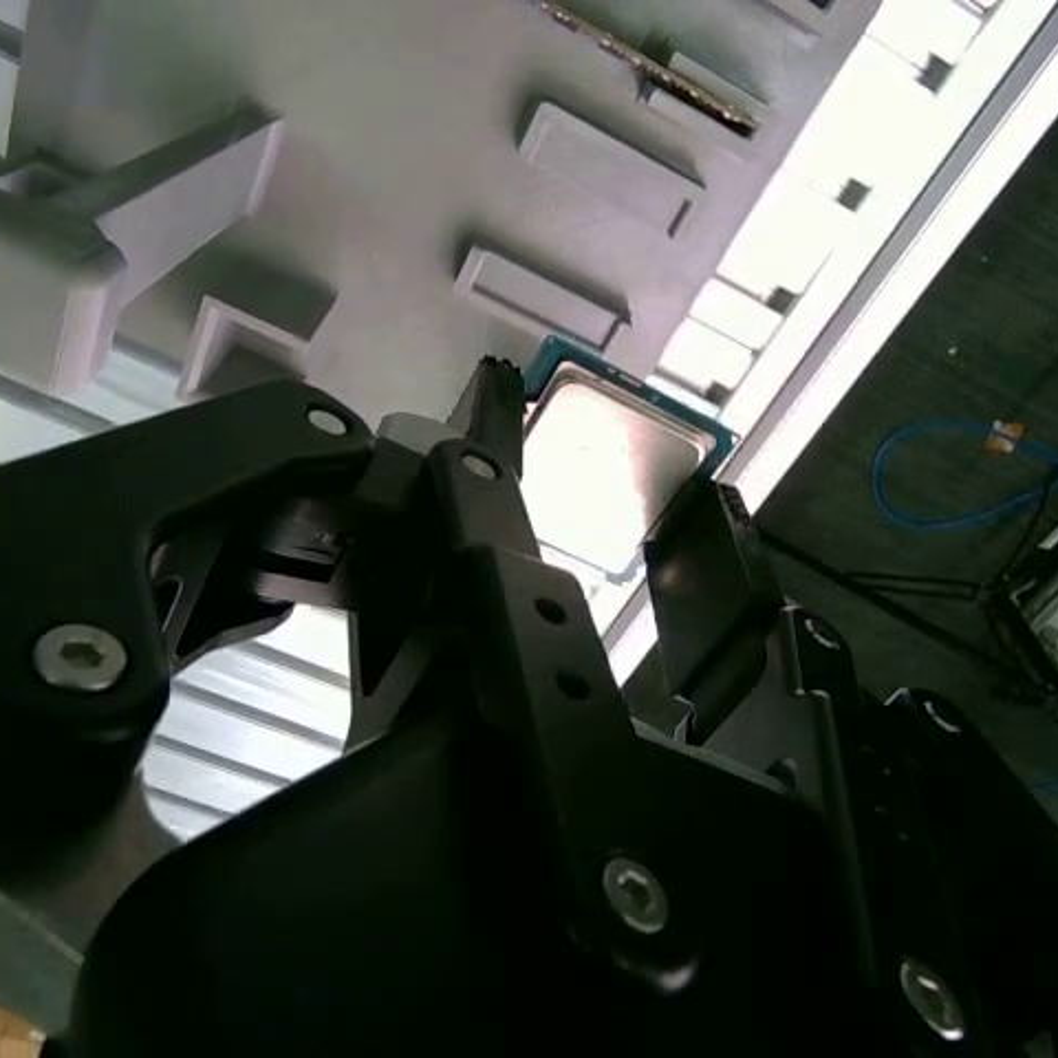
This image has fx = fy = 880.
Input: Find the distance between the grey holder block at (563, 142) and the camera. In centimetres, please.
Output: 25.8 cm
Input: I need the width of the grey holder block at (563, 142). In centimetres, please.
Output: 1.7 cm
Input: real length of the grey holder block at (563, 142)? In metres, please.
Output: 0.056 m
